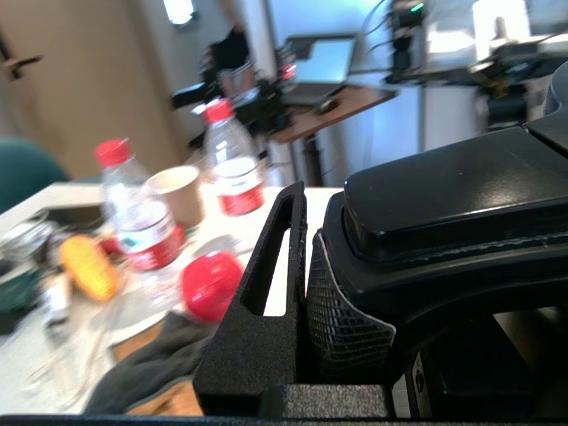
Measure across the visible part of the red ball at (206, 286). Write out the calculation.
True size ~ 7.7 cm
Edge pixels: (193, 314), (223, 251)
Size in the image = sqrt((223 - 193)**2 + (314 - 251)**2) = 70 px
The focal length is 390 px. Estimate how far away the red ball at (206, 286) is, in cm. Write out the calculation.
Distance = focal length * true size / size in the image = 390 * 7.7 / 70 = 42.9 cm
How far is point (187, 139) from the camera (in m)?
3.089
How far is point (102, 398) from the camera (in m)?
0.328
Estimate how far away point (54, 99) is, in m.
2.058
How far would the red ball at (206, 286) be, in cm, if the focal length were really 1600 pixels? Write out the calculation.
Distance = focal length * true size / size in the image = 1600 * 7.7 / 70 = 176.0 cm
